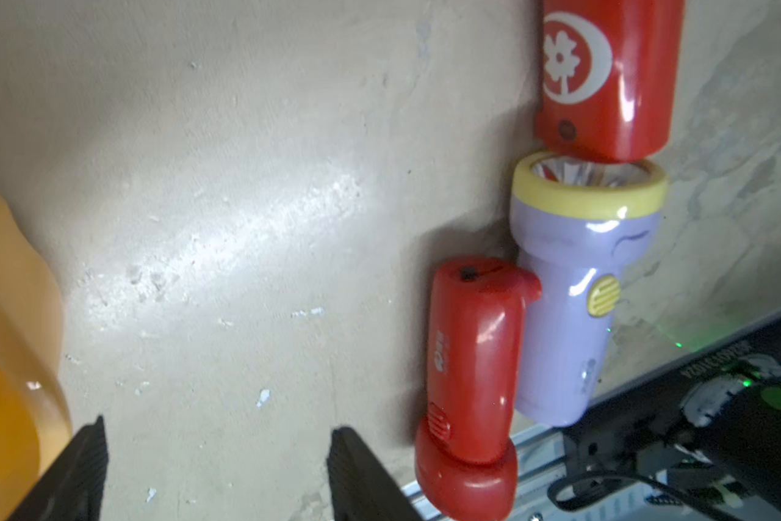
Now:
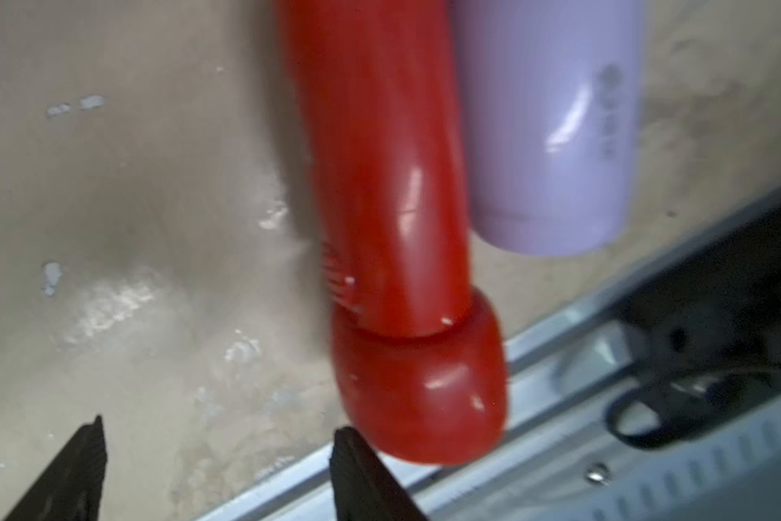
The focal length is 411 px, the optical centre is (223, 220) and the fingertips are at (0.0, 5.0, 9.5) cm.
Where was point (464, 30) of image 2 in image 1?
[527, 322]
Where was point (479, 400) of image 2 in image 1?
[501, 497]
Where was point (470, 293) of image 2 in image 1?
[507, 445]
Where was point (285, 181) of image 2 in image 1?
[407, 355]
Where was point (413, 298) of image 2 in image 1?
[477, 444]
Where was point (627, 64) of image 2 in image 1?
[599, 361]
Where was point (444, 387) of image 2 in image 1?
[484, 488]
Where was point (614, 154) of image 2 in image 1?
[585, 391]
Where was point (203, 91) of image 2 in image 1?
[377, 310]
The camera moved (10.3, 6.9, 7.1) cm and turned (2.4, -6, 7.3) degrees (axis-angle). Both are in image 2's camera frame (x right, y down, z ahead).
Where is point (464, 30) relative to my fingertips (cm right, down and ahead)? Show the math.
Match in image 1: (527, 322)
Lens distortion: small, but non-square pixels can throw off triangulation
Estimated depth ≈ 9.5 cm
Right of the camera ≈ 5.6 cm
Down from the camera ≈ -4.1 cm
From the fingertips = (right, down, depth) − fingertips = (5.6, -4.1, 9.5) − (0.0, 5.0, 9.5) = (5.6, -9.1, 0.0) cm
Between the fingers? no
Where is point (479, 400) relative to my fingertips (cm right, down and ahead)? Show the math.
Match in image 1: (501, 497)
Lens distortion: small
Corrected for the turn = (501, 497) rotated by (-2.4, 6, -7.3) degrees = (618, 504)
Disparity in x = 618 − 479 = 139 px
Pixels from centre = 618 − 223 = 395 px
Depth = (focal length × move right − pixels from centre × move ahead) / disparity = (411 × 10.3 − 395 × 7.1) / 139 = (4233.3 − 2804.5) / 139 = 1428.8 / 139 = 10.3 cm
Right of the camera ≈ 6.4 cm
Down from the camera ≈ 4.2 cm
From the fingertips = (right, down, depth) − fingertips = (6.4, 4.2, 10.3) − (0.0, 5.0, 9.5) = (6.4, -0.8, 0.8) cm
Between the fingers? no
